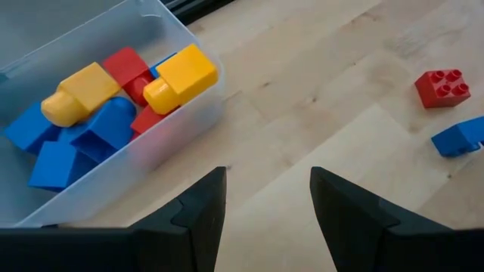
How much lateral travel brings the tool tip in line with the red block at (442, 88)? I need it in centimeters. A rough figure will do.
right by 17
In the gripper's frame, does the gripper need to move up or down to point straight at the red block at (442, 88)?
up
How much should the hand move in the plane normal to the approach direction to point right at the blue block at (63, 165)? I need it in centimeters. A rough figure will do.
left by 16 and down by 3
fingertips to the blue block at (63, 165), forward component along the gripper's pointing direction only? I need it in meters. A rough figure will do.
0.08
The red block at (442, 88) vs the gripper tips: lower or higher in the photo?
higher
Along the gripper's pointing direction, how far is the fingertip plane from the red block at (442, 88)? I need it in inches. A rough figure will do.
5
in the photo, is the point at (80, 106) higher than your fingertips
yes
